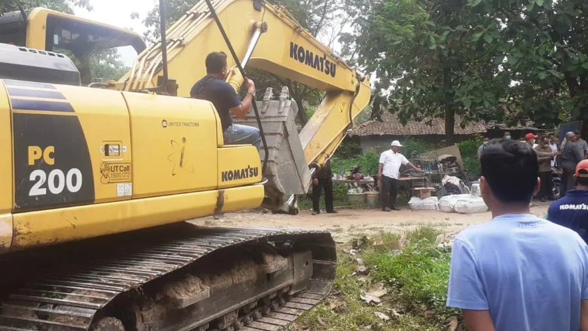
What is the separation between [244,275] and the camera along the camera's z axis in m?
4.72

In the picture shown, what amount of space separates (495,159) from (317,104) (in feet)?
71.0

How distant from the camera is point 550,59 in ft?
42.2

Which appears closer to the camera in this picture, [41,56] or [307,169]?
[41,56]

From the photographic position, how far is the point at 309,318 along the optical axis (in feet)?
16.4

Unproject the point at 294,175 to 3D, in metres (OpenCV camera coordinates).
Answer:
(0.01, 0.10, 5.60)

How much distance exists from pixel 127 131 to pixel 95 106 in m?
0.25

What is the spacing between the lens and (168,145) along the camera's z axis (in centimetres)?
376

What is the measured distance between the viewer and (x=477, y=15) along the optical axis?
12.8 meters

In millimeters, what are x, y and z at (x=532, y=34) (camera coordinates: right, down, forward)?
(5061, -2792, 12364)

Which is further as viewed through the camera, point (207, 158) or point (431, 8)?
point (431, 8)

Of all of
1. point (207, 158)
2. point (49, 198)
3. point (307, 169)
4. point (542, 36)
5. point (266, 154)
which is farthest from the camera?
point (542, 36)

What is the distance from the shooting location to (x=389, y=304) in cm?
541

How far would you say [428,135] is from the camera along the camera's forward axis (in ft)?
96.3

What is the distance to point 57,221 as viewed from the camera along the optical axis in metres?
3.04

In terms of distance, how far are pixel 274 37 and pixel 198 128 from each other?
2155 mm

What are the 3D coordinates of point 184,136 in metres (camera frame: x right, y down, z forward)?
(-0.74, -0.19, 3.89)

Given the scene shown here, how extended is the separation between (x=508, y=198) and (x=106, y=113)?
7.69 ft

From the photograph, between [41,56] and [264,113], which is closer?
[41,56]

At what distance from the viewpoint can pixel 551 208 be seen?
408 centimetres

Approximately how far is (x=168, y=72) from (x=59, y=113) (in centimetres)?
152

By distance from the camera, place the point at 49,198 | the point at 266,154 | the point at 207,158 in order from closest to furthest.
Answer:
1. the point at 49,198
2. the point at 207,158
3. the point at 266,154

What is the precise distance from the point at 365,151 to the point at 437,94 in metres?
12.8
